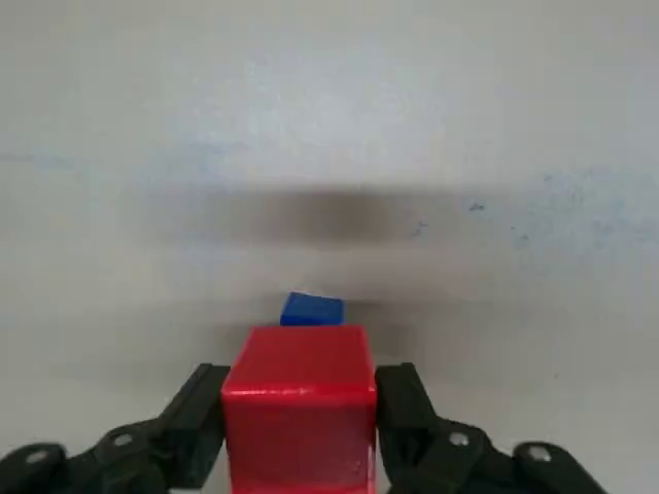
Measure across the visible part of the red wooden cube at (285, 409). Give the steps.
Real size ≈ 4.4 cm
Opposite edges: (224, 409), (375, 409)
Apparent size = 375 − 224 = 151 px
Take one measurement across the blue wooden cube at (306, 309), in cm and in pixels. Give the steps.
Real size ≈ 3.3 cm
Opposite edges: (282, 309), (345, 309)
Apparent size = 345 − 282 = 63 px
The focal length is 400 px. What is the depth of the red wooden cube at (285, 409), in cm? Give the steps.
Depth = focal length × real size ÷ apparent size = 400 × 4.4 ÷ 151 = 11.7 cm
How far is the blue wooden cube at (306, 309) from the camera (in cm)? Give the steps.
Depth = focal length × real size ÷ apparent size = 400 × 3.3 ÷ 63 = 21.0 cm
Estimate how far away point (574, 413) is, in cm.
23.6
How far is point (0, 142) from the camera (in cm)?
20.9
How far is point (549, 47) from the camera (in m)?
0.197
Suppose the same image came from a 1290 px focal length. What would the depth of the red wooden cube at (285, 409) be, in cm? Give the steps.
Depth = focal length × real size ÷ apparent size = 1290 × 4.4 ÷ 151 = 37.6 cm
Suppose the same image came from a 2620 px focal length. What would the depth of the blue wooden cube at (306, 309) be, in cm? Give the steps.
Depth = focal length × real size ÷ apparent size = 2620 × 3.3 ÷ 63 = 137.2 cm
